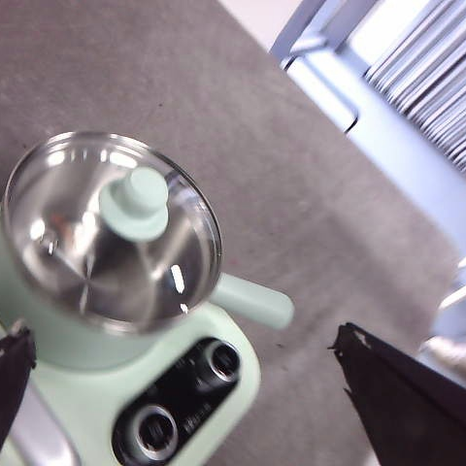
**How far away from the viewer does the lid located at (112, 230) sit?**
11.2 inches

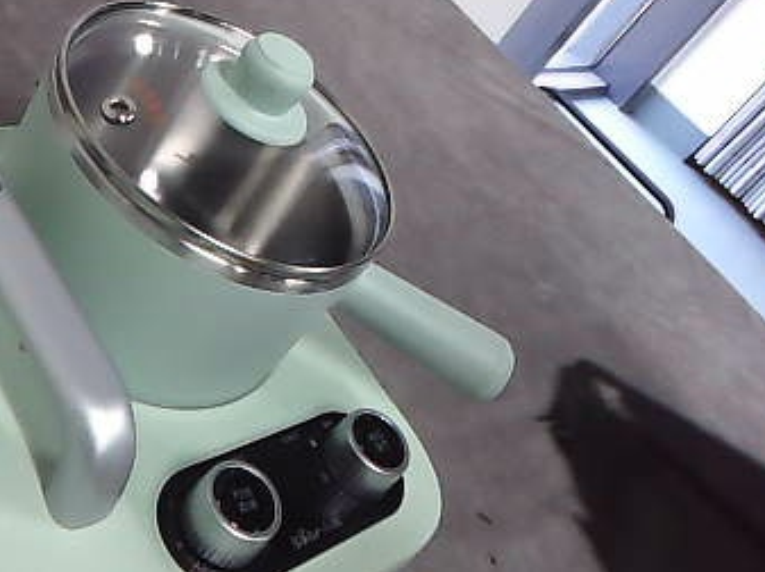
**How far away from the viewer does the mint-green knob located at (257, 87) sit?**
15.8 inches

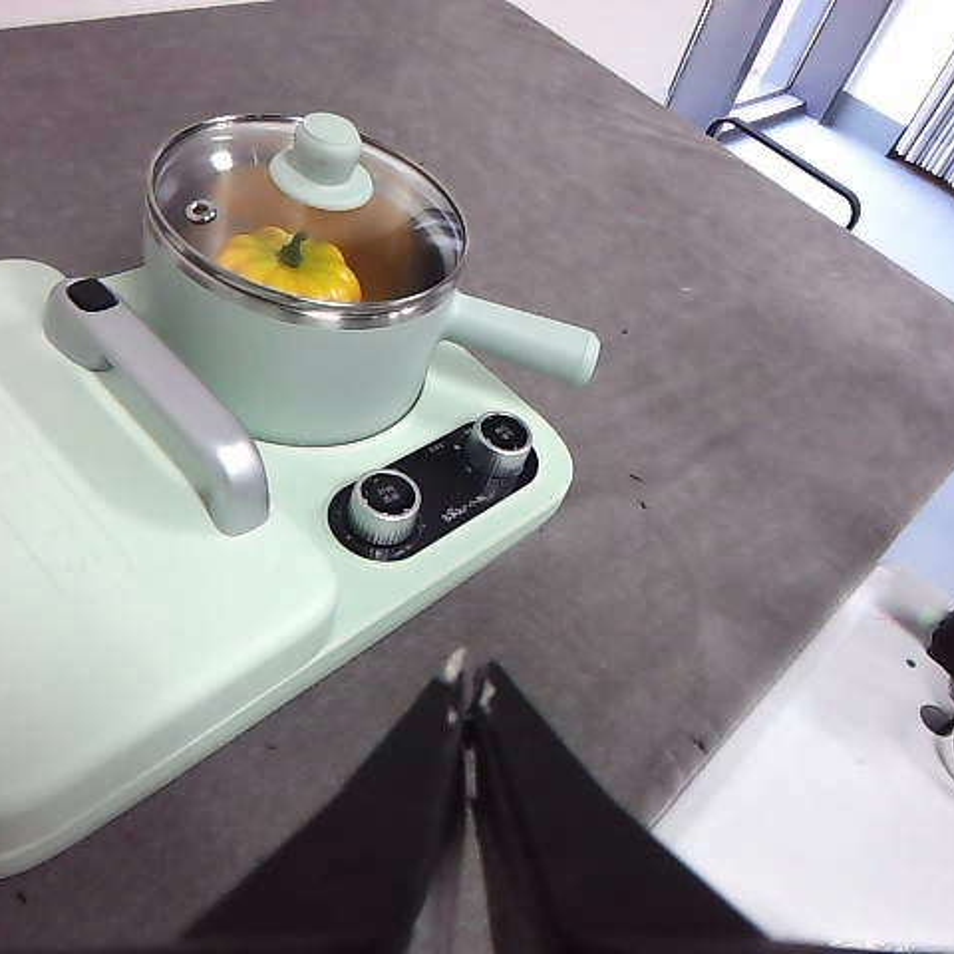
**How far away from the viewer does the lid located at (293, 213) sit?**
16.7 inches

